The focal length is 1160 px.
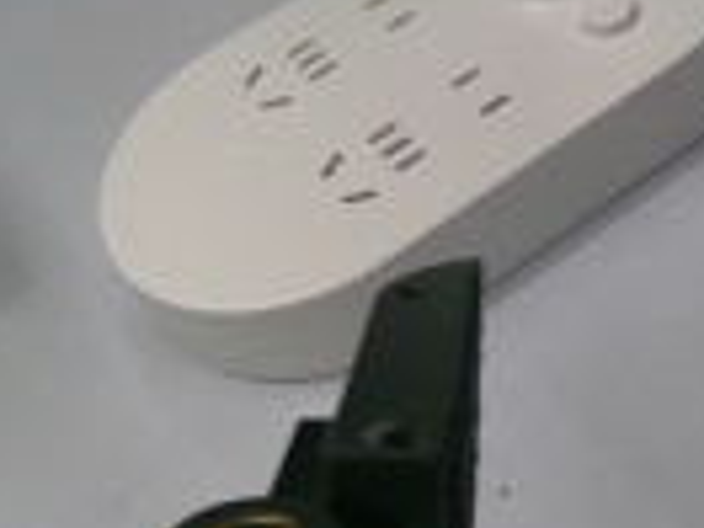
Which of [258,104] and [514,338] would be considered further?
[258,104]

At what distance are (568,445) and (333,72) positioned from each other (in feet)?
0.37

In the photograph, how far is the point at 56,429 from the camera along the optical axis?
29.5 cm

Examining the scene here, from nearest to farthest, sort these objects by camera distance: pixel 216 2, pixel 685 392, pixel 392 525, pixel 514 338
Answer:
1. pixel 392 525
2. pixel 685 392
3. pixel 514 338
4. pixel 216 2

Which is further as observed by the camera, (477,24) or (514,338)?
(477,24)

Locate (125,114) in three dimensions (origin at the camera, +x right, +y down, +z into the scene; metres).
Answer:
(-0.067, -0.046, 0.365)

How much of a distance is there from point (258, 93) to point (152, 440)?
91 millimetres

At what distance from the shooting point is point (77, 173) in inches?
13.94

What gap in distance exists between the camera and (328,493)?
2.99 inches

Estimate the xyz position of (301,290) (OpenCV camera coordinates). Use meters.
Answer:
(-0.010, 0.006, 0.255)

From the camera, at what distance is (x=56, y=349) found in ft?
1.03

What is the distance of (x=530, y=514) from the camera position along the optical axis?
23.6 cm

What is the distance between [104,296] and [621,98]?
0.15 metres

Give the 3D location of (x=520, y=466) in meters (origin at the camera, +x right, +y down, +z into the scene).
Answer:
(0.036, 0.043, 0.243)

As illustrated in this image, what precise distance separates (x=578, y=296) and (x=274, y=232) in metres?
0.07

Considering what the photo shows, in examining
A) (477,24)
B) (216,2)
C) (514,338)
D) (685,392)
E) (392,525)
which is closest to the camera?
(392,525)

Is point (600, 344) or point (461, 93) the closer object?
point (600, 344)

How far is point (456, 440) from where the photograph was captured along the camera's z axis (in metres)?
0.08

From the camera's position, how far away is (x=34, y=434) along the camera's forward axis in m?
0.30

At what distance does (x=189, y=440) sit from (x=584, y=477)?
9.6 cm

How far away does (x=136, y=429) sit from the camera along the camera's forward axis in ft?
0.94

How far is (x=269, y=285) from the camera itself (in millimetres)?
259

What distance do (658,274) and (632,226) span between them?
1.6 centimetres
